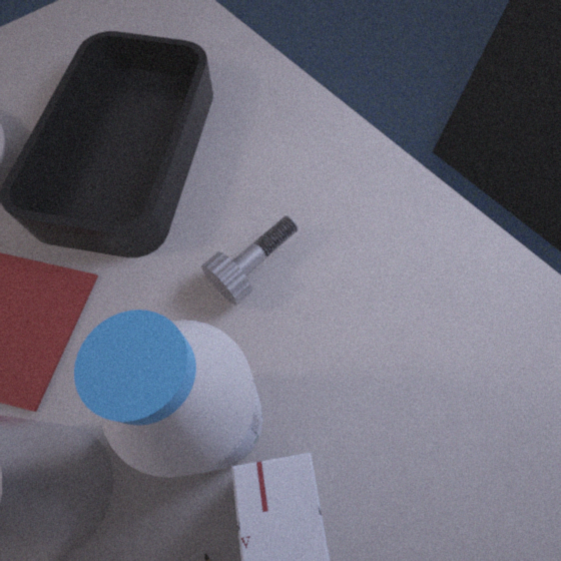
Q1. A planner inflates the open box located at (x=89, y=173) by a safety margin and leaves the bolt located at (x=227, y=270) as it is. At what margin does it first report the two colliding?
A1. 48 mm

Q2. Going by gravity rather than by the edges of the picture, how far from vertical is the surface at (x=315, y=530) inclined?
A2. 90°

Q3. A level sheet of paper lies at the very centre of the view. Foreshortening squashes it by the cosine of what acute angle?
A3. 24°

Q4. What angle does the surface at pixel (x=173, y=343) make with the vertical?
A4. 90°

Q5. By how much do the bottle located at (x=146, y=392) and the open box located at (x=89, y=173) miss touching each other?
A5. 110 mm

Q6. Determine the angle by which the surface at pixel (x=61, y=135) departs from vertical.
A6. 0°

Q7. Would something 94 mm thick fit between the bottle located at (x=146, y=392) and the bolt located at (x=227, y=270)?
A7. no

